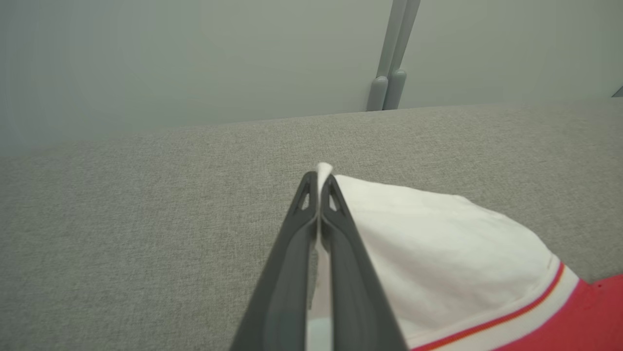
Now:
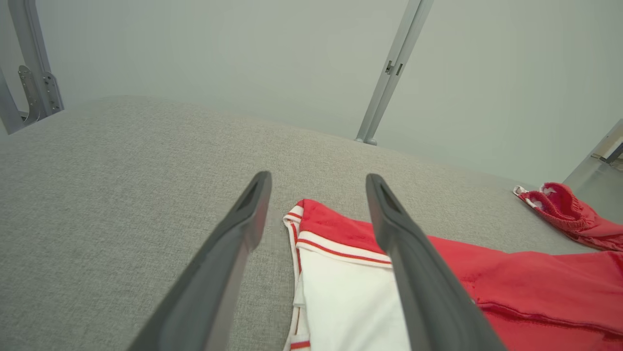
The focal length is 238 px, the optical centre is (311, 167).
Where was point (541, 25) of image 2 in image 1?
out of view
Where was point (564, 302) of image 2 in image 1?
out of view
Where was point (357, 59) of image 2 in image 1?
out of view
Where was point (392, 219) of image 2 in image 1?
on the gripper
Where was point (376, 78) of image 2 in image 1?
out of view
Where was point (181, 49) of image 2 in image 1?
[54, 30]
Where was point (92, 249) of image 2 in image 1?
out of view
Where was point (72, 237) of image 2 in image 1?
out of view
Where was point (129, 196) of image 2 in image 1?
out of view
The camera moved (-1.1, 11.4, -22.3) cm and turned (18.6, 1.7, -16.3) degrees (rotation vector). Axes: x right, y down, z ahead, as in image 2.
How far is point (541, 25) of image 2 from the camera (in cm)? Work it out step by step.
Same point in image 1: out of view, so can't triangulate
Estimated depth: about 65.3 cm
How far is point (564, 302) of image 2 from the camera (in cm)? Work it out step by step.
Same point in image 1: out of view, so can't triangulate
Estimated depth: about 23.3 cm
